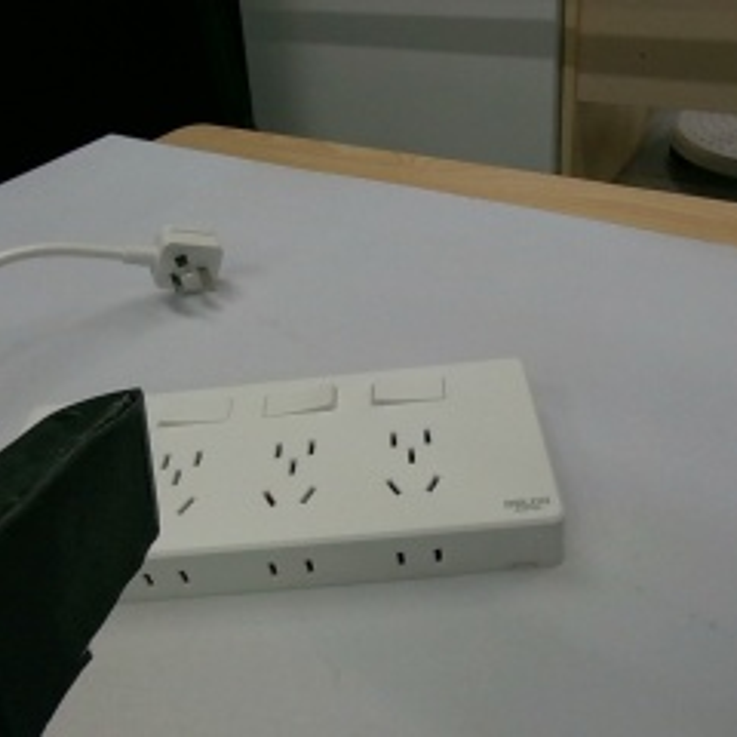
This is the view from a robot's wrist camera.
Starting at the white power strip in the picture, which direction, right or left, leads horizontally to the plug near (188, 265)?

left

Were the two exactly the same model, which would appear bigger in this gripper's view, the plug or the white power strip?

the white power strip

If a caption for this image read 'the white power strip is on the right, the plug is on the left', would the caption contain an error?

no

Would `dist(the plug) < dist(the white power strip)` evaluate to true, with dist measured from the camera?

no

